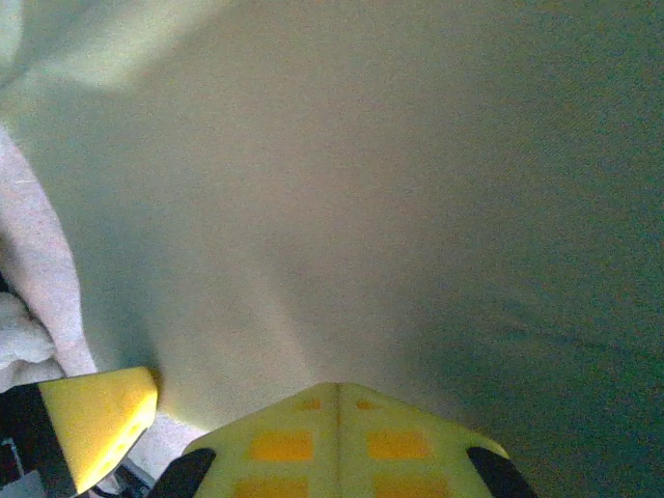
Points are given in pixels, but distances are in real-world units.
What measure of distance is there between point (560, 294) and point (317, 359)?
9.6 cm

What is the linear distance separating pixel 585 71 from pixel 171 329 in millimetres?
237

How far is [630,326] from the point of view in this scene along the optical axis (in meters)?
0.087

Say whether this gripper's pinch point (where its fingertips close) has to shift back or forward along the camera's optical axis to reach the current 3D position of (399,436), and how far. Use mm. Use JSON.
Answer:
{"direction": "back", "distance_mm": 23}

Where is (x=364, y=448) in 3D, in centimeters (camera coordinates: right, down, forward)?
(0.5, 3.1, 6.4)

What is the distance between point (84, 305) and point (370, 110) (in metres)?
0.335

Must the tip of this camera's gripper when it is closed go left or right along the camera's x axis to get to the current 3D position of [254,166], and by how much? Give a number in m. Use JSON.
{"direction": "left", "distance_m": 0.029}

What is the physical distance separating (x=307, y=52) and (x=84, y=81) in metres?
0.148

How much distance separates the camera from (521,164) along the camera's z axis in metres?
0.090

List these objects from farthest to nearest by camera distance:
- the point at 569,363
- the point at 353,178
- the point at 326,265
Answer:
the point at 326,265 > the point at 353,178 > the point at 569,363

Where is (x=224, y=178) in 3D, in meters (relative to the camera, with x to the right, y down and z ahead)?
(-0.042, -0.029, 0.158)

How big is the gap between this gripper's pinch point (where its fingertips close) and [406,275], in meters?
0.044

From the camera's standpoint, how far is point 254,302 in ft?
0.579

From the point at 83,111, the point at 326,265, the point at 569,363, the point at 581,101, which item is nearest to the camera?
the point at 581,101

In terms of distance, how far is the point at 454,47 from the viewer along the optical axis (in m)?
0.089

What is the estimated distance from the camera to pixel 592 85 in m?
0.077

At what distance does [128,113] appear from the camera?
7.30 inches

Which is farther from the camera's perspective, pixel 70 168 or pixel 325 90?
pixel 70 168

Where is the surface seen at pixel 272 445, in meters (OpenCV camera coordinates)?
(-0.010, 0.033, 0.069)

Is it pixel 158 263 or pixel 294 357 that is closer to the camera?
pixel 294 357

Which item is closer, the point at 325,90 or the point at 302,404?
the point at 302,404

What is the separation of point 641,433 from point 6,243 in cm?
57.0

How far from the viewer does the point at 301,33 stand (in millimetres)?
112

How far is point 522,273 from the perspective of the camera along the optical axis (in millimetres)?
98

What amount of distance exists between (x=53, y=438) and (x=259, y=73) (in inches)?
7.70

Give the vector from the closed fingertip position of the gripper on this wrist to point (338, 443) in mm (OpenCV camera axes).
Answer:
(-1, -4, -28)

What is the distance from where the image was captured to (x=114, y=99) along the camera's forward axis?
0.617ft
